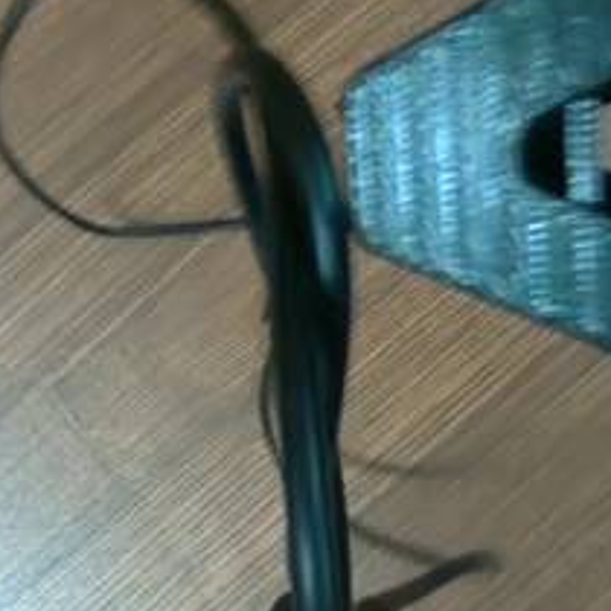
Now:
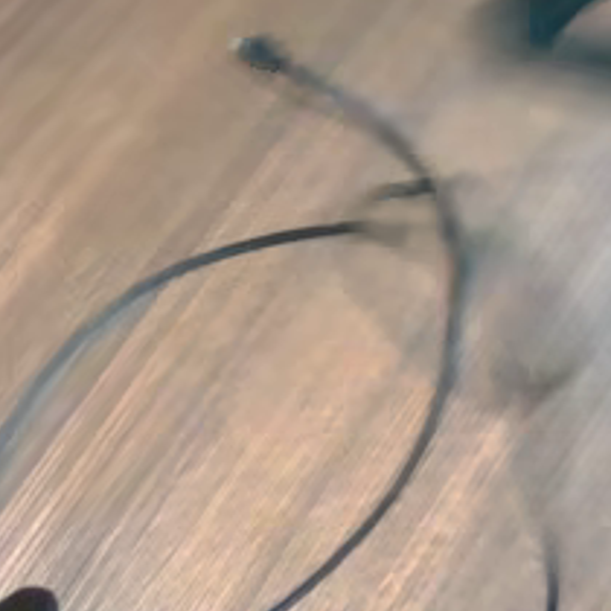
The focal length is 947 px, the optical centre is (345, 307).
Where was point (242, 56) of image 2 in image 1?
out of view
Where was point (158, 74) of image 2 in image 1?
out of view
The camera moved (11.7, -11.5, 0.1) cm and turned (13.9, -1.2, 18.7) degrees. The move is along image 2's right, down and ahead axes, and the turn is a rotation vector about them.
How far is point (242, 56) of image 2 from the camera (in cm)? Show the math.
Match in image 1: out of view, so can't triangulate
Estimated depth: about 42.0 cm
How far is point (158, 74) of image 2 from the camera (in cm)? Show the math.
Match in image 1: out of view, so can't triangulate
Estimated depth: about 42.0 cm
